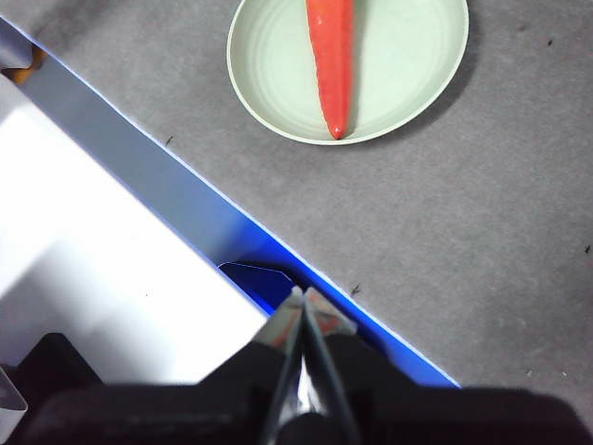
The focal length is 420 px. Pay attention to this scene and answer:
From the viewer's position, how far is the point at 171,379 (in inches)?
13.74

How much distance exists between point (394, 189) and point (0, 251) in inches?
14.71

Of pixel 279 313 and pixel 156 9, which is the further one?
pixel 156 9

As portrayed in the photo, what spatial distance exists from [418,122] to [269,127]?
0.398 feet

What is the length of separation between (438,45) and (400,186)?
121mm

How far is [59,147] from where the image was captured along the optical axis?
42.6 cm

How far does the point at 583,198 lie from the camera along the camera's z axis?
0.299 m

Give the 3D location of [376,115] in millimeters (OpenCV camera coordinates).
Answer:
(66, -88, 347)

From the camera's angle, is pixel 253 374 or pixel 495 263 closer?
pixel 253 374

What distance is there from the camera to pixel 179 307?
0.354 m

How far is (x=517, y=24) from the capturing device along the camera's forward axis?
341mm

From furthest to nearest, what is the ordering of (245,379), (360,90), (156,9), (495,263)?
(156,9) > (360,90) > (495,263) > (245,379)

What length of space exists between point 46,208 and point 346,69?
0.308 m

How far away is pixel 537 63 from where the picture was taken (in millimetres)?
329

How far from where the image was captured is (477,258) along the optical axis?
30.7cm

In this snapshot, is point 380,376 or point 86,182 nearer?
point 380,376

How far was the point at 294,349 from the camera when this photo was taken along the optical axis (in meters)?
0.103

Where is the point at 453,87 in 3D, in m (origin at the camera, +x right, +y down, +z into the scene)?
(0.127, -0.109, 0.342)

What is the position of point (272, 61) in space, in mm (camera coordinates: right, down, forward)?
(-21, -146, 386)

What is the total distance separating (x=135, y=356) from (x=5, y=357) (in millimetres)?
131

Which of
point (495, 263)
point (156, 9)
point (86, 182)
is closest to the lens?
point (495, 263)

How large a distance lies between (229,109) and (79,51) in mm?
188

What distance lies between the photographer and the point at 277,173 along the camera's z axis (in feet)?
1.187
